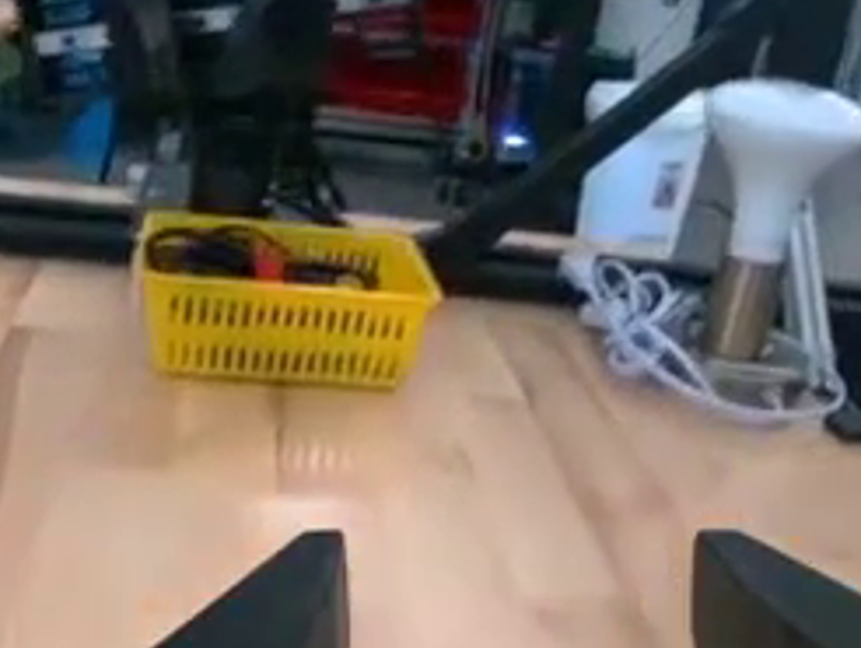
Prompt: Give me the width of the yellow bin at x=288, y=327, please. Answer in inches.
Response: 5.7 inches.

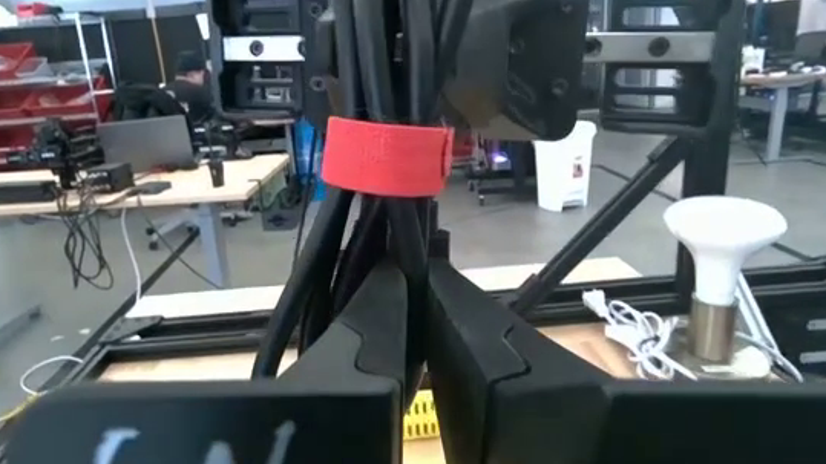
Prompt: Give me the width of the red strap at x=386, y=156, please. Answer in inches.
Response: 0.5 inches.

